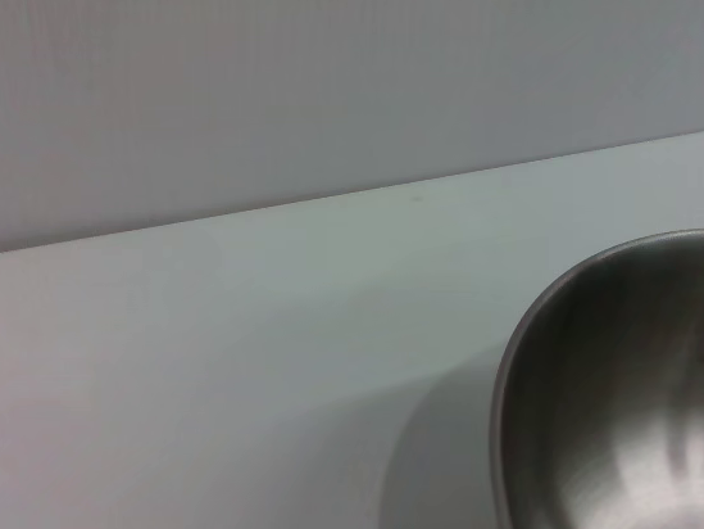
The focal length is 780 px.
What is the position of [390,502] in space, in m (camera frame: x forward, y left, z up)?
(0.295, -0.014, -0.089)

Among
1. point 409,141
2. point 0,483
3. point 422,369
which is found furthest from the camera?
point 409,141

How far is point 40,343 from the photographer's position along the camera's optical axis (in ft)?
1.09

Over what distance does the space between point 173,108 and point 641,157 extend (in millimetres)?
288

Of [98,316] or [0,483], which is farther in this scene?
[98,316]

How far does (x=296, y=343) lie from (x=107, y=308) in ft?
0.29

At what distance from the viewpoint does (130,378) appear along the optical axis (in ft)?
1.07

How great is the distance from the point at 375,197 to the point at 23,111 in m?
0.19

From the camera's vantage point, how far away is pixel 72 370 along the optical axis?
32.5cm

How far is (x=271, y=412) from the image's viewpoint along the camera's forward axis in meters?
0.32

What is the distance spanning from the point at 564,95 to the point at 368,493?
0.26 m

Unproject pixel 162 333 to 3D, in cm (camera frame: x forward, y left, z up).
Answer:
(34.4, 8.4, -3.0)

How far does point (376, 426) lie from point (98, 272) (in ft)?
0.49

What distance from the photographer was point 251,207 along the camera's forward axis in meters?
0.41

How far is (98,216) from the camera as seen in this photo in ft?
1.21

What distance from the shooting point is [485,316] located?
372mm

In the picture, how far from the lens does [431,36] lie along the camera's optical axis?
1.210 ft

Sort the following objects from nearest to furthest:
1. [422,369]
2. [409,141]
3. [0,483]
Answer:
[0,483]
[422,369]
[409,141]

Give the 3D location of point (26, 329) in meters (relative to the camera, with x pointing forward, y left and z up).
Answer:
(0.339, 0.141, -0.028)

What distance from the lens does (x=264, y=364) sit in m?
0.34

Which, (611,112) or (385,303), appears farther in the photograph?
(611,112)

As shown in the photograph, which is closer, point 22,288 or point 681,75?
point 22,288

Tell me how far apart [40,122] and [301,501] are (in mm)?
181
